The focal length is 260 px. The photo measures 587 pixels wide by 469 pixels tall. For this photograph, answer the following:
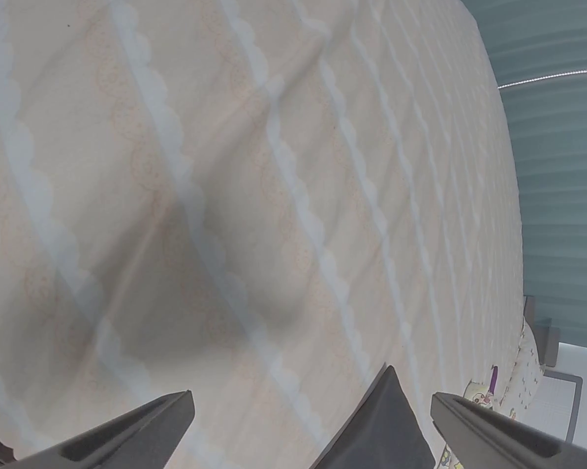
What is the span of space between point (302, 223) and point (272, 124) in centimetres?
7.2

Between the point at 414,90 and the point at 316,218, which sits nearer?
the point at 316,218

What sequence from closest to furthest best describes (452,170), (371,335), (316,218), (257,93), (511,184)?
1. (257,93)
2. (316,218)
3. (371,335)
4. (452,170)
5. (511,184)

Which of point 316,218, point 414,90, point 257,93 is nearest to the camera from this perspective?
point 257,93

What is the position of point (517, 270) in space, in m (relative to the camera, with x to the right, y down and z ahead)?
(0.934, 0.116, 0.833)

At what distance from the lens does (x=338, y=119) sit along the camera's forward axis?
0.209m

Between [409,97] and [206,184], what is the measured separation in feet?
0.909

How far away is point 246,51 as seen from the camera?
0.159 meters

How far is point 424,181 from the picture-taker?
29.5cm

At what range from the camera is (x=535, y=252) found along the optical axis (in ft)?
3.795

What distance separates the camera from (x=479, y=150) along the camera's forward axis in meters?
0.468

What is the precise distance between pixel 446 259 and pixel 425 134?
0.579ft

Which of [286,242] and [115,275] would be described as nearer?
[115,275]

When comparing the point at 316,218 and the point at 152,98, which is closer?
the point at 152,98

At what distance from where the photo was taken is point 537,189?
104.1cm

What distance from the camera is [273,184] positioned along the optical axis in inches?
6.71

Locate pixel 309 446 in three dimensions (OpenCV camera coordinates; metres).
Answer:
(0.011, 0.184, 0.176)

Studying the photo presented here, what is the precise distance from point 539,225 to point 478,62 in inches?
42.64

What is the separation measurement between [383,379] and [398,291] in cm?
9.6

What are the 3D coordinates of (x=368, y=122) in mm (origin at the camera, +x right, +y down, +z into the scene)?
(69, -109, 233)

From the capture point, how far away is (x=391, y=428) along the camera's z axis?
0.225 meters

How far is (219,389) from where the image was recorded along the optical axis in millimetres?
139

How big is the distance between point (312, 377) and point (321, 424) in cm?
5.2
